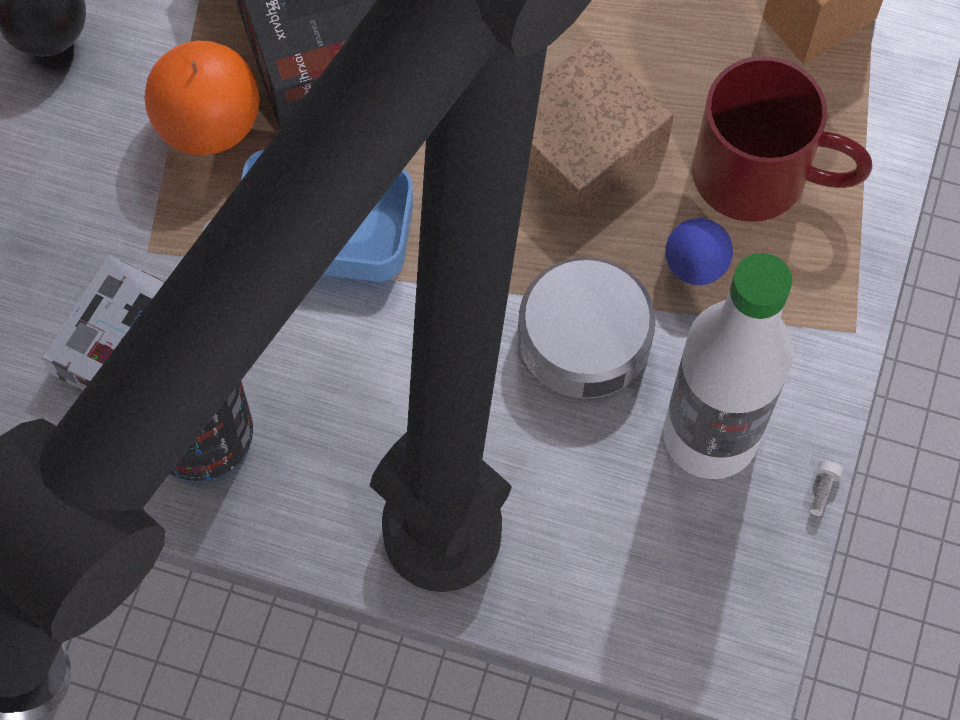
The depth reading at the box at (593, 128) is 1.26 metres.
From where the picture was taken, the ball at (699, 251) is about 1.23 metres away.
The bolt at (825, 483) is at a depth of 1.20 metres.
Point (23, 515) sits 0.68 metres from the camera.
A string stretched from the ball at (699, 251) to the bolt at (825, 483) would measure 0.16 metres.
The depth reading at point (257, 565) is 1.19 metres.
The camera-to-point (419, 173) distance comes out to 1.30 metres.
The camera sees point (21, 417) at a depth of 1.23 metres.
